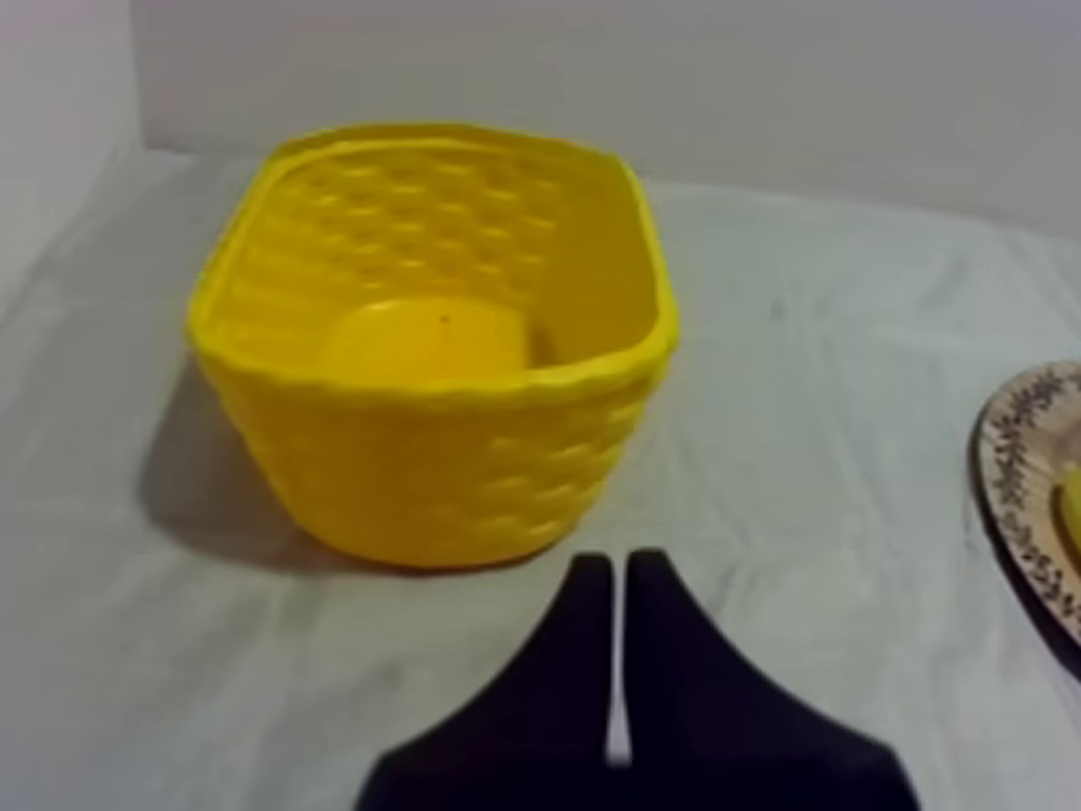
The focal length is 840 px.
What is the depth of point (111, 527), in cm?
34.2
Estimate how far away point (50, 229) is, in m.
0.51
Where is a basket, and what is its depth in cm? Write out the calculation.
Position in the image: (434, 469)
Edges: (195, 346), (672, 346)
Apparent size = 672 − 195 = 477 px
True size ≈ 17.2 cm
Depth = focal length × true size / apparent size = 840 × 17.2 / 477 = 30.3 cm
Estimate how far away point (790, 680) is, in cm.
32.6
